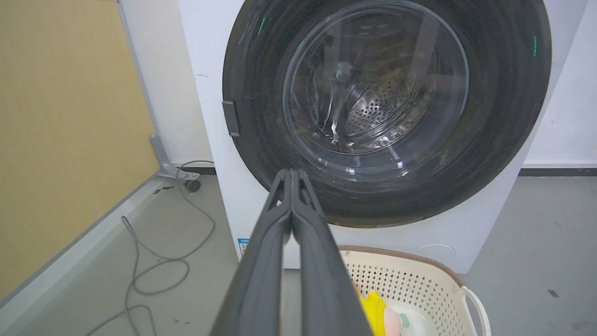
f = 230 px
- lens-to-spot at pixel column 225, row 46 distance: 364 mm.
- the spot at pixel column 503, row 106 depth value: 333 mm.
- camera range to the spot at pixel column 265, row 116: 404 mm.
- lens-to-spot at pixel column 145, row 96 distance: 956 mm.
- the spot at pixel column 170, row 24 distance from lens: 834 mm.
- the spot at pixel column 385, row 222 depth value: 449 mm.
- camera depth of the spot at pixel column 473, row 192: 392 mm.
